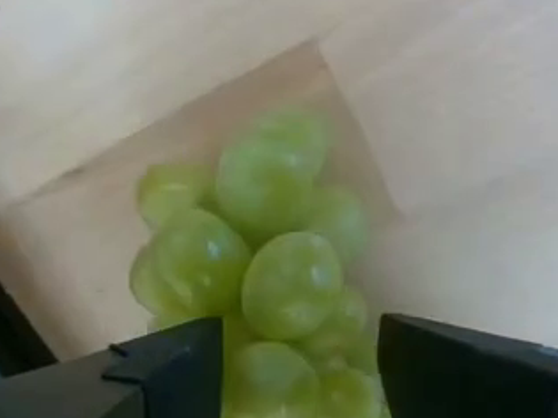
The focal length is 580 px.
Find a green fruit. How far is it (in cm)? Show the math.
Pixel: (293, 277)
Edges: (268, 338), (314, 234)
Size in the image = √((314 - 268)² + (338 - 234)²) = 114 px
Actual size ≈ 2.1 cm
Distance = focal length · actual size / size in the image = 580 · 2.1 / 114 = 10.7 cm
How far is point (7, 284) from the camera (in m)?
0.167
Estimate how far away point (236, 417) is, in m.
0.108
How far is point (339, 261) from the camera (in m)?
0.116
